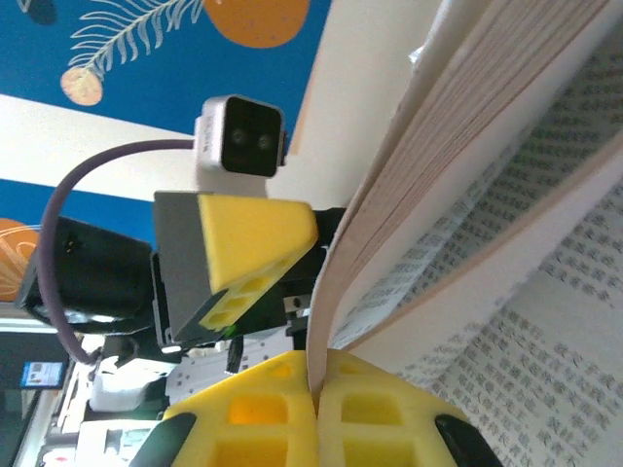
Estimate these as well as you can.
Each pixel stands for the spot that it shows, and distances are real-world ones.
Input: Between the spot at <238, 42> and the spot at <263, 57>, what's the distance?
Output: 4.0 cm
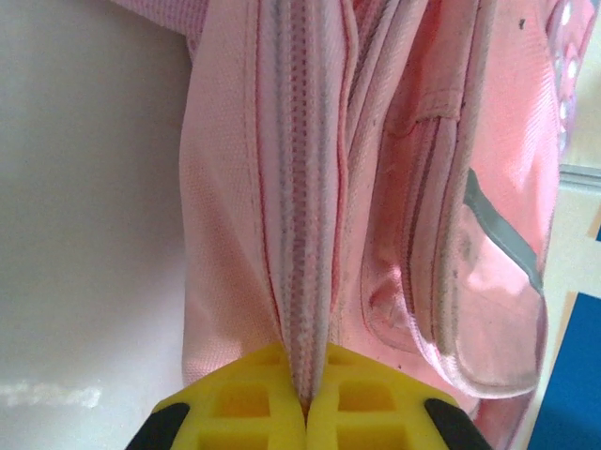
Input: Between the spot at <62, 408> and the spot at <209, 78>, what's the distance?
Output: 10.3 cm
